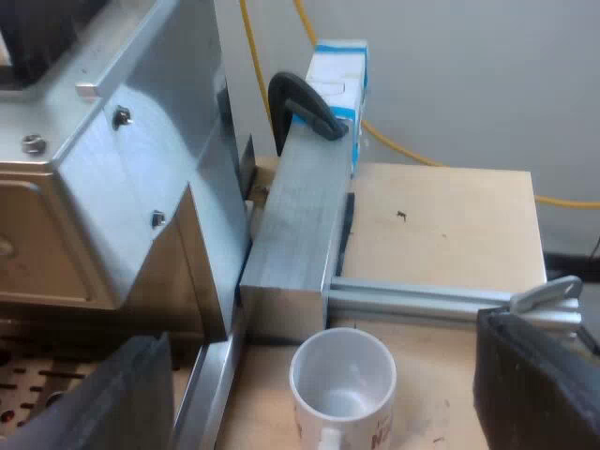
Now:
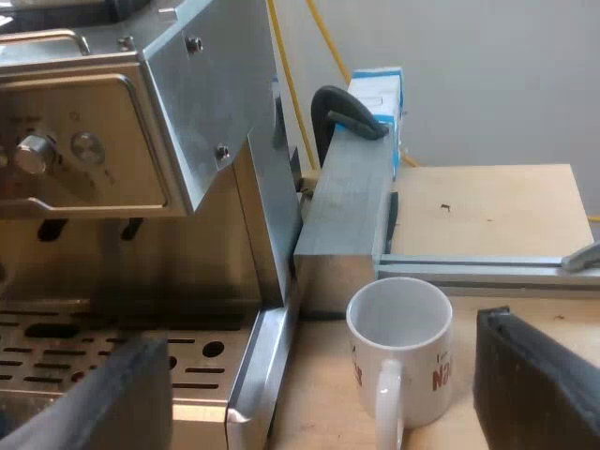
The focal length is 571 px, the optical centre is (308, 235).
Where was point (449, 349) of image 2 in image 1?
[390, 411]
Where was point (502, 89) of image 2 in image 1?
[470, 64]
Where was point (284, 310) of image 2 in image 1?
[227, 345]
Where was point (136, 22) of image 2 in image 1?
[50, 90]
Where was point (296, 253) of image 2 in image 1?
[243, 283]
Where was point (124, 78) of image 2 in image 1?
[33, 186]
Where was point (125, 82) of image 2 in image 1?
[35, 190]
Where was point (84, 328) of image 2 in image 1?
[17, 355]
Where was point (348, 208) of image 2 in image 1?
[300, 228]
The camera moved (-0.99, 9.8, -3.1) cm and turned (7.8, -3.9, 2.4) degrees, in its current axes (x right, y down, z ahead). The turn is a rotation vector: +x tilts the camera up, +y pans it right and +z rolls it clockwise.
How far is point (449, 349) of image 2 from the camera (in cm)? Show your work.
Match in image 1: (390, 411)
Lens distortion: small
Without the rotation = (390, 411) rotated by (-7.8, 3.9, -2.4) degrees = (445, 499)
Parallax in y = 499 − 349 = 150 px
Pixels from centre = 499 − 235 = 264 px
Depth = (focal length × move down − pixels from centre × move ahead) ÷ parallax = (571 × 9.8 − 264 × (-3.1)) ÷ 150 = (5595.8 − (-818.4)) ÷ 150 = 6414.2 ÷ 150 = 42.8 cm
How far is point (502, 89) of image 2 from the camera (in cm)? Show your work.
Match in image 1: (470, 64)
Lens distortion: small
Without the rotation = (470, 64) rotated by (-7.8, 3.9, -2.4) degrees = (501, 136)
Parallax in y = 136 − 89 = 47 px
Pixels from centre = 136 − 235 = -99 px
Depth = (focal length × move down − pixels from centre × move ahead) ÷ parallax = (571 × 9.8 − (-99) × (-3.1)) ÷ 47 = (5595.8 − 306.9) ÷ 47 = 5288.9 ÷ 47 = 112.5 cm
